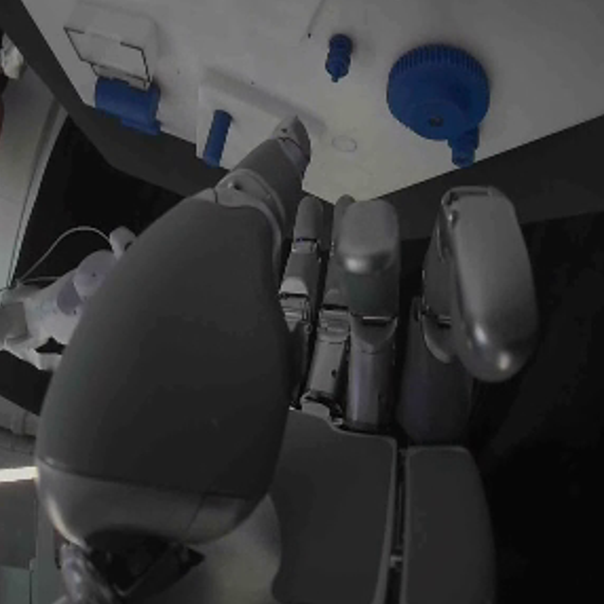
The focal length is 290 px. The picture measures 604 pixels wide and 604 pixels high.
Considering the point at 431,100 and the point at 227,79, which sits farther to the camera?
the point at 227,79

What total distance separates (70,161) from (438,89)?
6.135ft

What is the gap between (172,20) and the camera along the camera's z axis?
0.412ft

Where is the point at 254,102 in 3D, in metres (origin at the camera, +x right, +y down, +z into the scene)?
(-0.031, -0.112, 0.177)

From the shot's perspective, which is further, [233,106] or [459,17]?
[233,106]

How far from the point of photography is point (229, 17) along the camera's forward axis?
11.3cm

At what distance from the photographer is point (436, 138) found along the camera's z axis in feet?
0.48

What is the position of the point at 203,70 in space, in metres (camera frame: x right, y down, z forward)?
(-0.068, -0.135, 0.170)

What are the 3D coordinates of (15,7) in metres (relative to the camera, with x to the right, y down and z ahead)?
(-0.233, -0.191, 0.098)

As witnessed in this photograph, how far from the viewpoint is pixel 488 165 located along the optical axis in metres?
0.18

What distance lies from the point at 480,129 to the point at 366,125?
0.254 ft

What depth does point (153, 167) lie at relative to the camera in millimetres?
462

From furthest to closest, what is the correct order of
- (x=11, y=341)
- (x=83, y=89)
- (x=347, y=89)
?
(x=11, y=341) > (x=83, y=89) > (x=347, y=89)

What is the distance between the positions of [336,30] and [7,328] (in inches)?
24.78

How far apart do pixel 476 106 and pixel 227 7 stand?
0.14 m

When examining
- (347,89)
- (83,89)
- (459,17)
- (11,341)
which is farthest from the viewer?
(11,341)

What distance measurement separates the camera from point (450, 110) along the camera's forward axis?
123 millimetres

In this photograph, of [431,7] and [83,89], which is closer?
[431,7]

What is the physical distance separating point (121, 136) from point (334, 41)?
0.39 m

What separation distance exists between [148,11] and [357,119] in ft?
0.50

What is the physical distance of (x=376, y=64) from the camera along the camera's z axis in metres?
0.13

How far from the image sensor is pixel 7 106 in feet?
2.74

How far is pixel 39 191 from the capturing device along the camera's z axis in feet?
3.64
